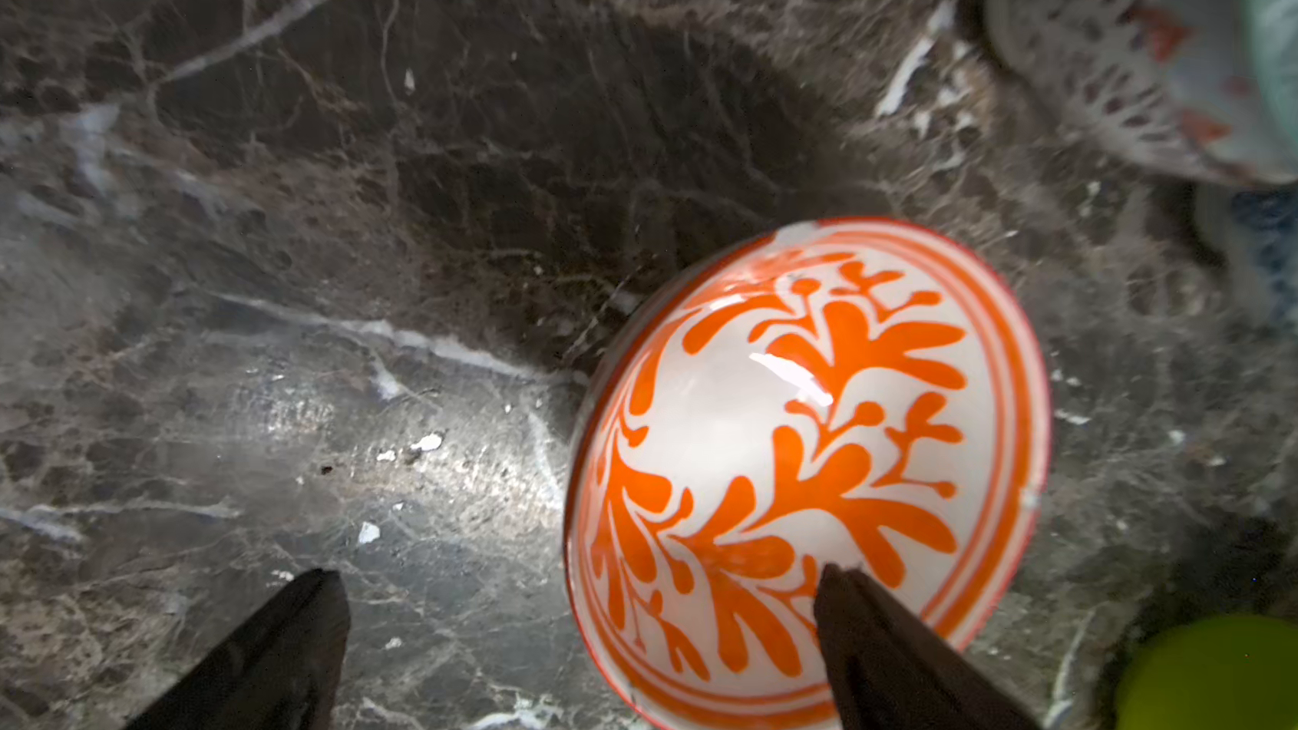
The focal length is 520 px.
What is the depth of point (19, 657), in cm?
13.8
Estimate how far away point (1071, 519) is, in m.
0.207
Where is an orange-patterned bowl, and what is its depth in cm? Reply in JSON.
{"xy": [816, 412], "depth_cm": 15.3}
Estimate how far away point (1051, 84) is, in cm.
13.1
